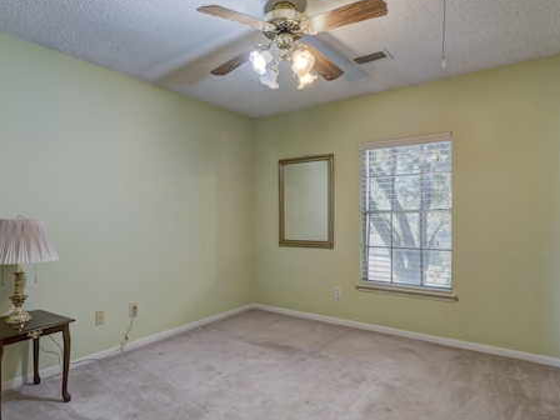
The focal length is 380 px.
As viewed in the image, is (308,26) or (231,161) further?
(231,161)

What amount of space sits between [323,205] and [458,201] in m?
1.47

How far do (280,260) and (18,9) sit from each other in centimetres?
347

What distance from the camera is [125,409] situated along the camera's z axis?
2422mm

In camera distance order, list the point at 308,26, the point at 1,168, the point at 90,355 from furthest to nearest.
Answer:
the point at 90,355
the point at 1,168
the point at 308,26

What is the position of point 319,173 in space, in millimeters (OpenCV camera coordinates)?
(464, -432, 4512)

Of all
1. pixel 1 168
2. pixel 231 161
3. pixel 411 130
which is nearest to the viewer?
pixel 1 168

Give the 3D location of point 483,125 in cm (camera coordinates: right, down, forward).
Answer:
(183, -76, 346)

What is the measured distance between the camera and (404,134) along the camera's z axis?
389cm

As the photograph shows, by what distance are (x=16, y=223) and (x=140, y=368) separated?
146 centimetres

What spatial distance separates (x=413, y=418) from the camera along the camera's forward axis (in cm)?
230

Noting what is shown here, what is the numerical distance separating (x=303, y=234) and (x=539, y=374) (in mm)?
2610

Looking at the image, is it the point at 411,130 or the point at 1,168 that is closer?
the point at 1,168

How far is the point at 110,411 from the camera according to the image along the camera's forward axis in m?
2.39

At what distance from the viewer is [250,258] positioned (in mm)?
4994

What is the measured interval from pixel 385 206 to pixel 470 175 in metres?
0.88

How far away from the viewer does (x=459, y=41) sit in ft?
9.54

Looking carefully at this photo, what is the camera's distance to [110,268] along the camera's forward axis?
3381mm

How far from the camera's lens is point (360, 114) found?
4199 millimetres

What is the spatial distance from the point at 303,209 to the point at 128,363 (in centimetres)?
251

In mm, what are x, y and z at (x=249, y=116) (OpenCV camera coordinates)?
(-397, -1205, 4980)

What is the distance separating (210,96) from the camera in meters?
4.16
